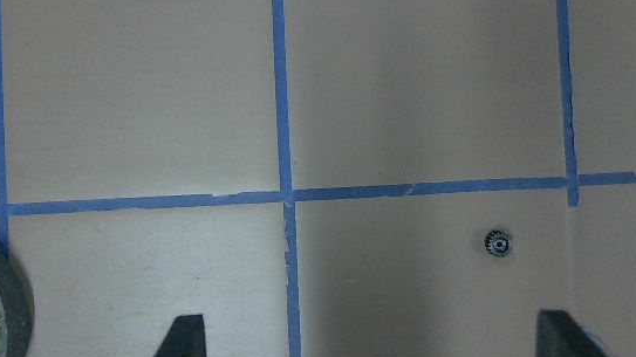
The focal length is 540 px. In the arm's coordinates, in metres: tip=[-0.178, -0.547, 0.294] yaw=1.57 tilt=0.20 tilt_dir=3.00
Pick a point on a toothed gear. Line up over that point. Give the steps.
Toothed gear: at (498, 244)
Where the gripper would land: (334, 226)
Gap right in the image ≈ 0.139 m
Gap up in the image ≈ -0.017 m
Image right, in the arm's axes = (cos(yaw), sin(yaw)) = (cos(1.57), sin(1.57)) = (0.001, 1.000)
Image up, in the arm's axes = (-sin(yaw), cos(yaw)) = (-1.000, 0.001)
Move = gap right × image right + gap up × image up = 0.139 × (0.001, 1.000) + (-0.017) × (-1.000, 0.001) = (0.017, 0.139) m
New position = tip + move = (-0.178, -0.547) + (0.017, 0.139) = (-0.161, -0.408) m
Length of the move = √(0.017² + 0.139²) = 0.140 m
Lined up to begin with (within 0.02 m)? 0.140 ≥ 0.02, so no
